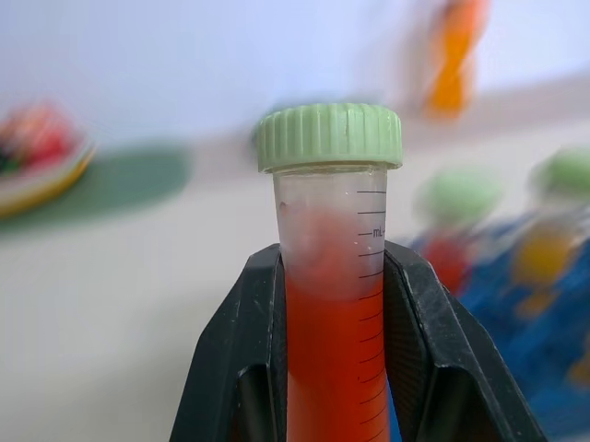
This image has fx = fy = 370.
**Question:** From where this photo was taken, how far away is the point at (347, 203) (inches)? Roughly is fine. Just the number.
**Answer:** 3

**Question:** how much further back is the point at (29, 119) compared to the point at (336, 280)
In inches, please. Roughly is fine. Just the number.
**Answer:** 16

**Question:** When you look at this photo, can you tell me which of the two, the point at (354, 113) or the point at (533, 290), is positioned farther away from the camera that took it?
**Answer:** point at (533, 290)

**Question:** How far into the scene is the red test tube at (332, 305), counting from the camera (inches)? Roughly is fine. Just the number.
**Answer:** 3

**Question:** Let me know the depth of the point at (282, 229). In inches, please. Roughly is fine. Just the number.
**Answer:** 3

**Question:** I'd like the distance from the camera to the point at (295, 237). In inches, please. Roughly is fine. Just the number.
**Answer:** 3

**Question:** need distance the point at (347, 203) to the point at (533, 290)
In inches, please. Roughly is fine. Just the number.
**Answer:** 8

